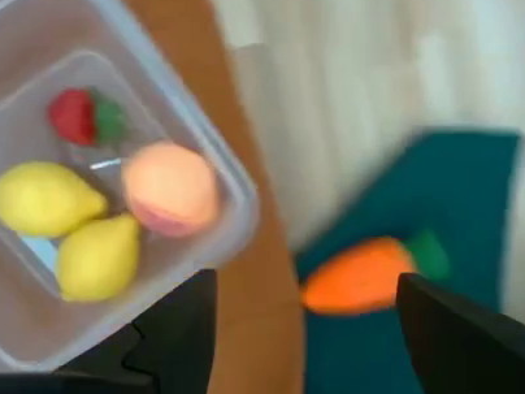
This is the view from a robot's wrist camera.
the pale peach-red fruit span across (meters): 0.050
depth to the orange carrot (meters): 0.255
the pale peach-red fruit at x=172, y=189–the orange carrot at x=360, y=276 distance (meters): 0.123
